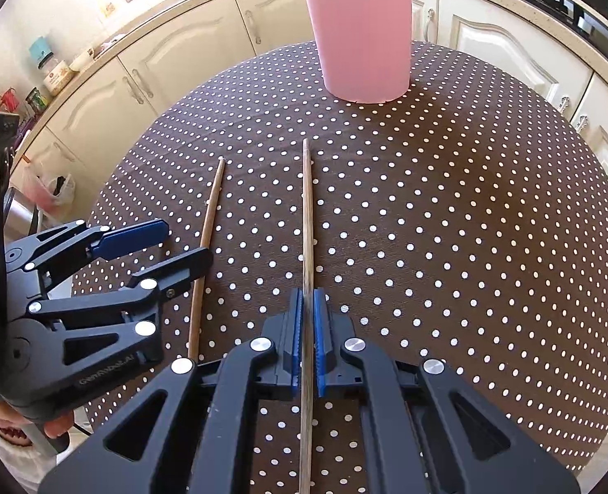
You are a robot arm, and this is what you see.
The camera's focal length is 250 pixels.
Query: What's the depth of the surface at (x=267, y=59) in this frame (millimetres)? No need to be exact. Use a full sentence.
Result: From the viewpoint of this photo, the surface at (x=267, y=59) is 232 millimetres away.
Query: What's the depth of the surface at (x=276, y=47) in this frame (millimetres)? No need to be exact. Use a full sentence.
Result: From the viewpoint of this photo, the surface at (x=276, y=47) is 650 millimetres away.
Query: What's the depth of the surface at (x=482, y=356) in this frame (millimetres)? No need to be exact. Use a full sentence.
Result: From the viewpoint of this photo, the surface at (x=482, y=356) is 90 millimetres away.
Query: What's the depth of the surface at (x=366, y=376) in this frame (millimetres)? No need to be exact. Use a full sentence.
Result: From the viewpoint of this photo, the surface at (x=366, y=376) is 64 millimetres away.
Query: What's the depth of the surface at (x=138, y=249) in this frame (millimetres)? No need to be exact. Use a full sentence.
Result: From the viewpoint of this photo, the surface at (x=138, y=249) is 144 millimetres away.
